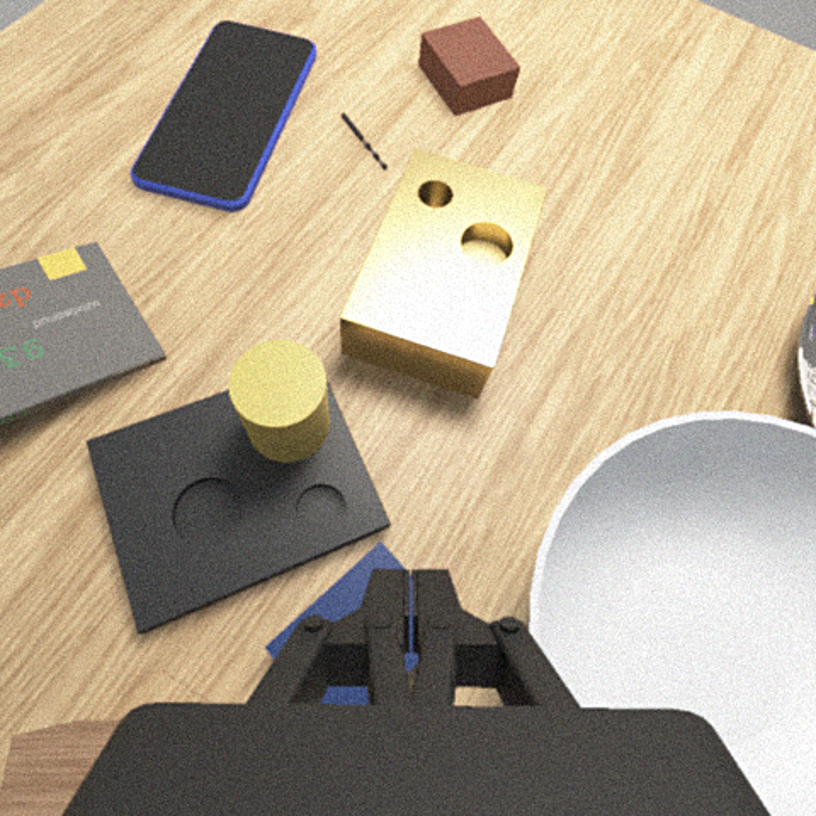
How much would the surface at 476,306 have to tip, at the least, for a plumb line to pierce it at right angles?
0 degrees
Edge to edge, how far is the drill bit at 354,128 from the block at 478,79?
6 centimetres
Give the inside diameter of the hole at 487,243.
3 centimetres
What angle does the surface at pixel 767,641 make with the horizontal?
0 degrees
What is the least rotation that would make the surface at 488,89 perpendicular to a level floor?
0 degrees
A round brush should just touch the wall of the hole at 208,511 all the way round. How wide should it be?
3 centimetres
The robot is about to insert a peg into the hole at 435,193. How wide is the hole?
2 centimetres
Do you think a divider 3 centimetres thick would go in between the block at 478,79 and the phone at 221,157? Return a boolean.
True
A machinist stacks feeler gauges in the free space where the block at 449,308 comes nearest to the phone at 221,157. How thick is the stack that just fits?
8 centimetres
